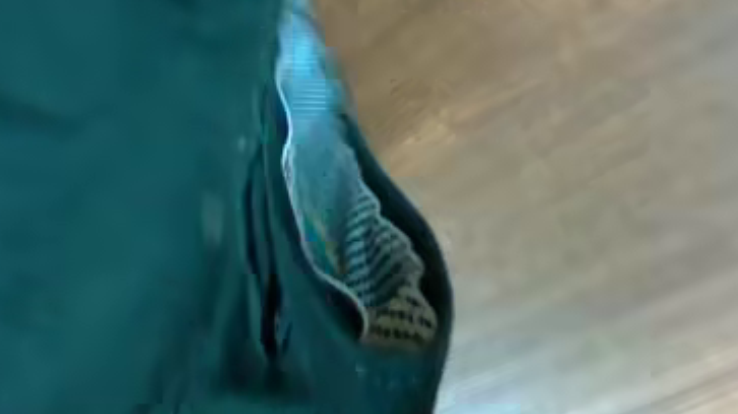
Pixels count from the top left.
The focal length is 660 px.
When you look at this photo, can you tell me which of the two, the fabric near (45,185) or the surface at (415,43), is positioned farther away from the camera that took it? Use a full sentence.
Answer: Of the fabric near (45,185) and the surface at (415,43), the camera is farther from the fabric near (45,185).
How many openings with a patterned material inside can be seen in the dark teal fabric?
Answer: There is one such opening.
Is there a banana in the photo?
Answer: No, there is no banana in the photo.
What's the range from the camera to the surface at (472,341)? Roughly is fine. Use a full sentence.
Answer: From where the picture was taken, the surface at (472,341) is about 273 millimetres away.
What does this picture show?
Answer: It is a blurry close-up of dark teal fabric with an opening that reveals a lighter patterned material inside, next to a light brown surface.
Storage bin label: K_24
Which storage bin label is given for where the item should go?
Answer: The storage bin label is K_24.
